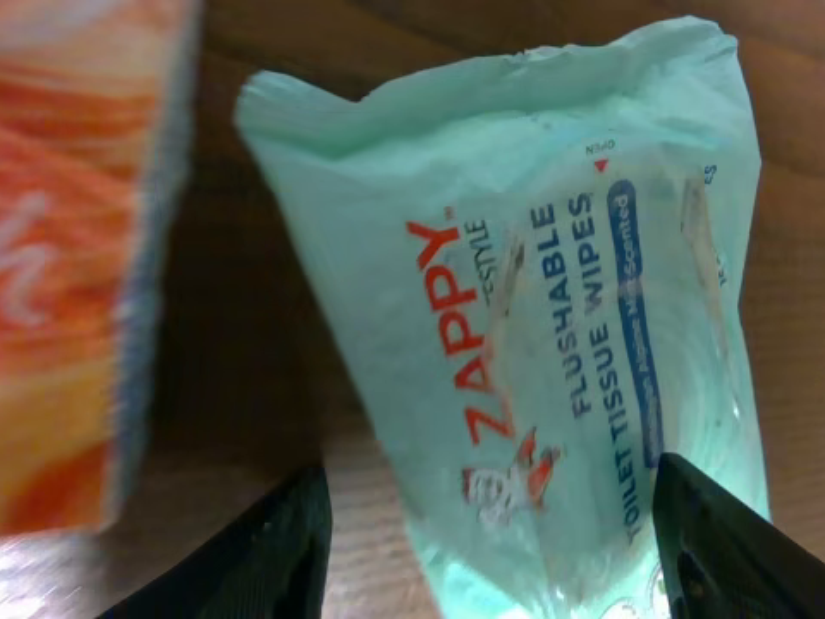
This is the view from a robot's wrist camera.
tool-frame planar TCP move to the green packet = Right by 5 millimeters and up by 52 millimeters.
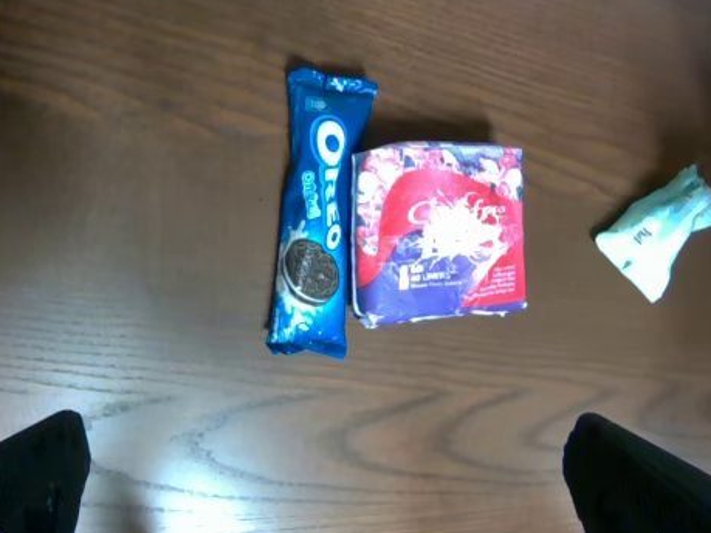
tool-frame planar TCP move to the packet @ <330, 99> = Right by 5 millimeters and up by 23 millimeters.
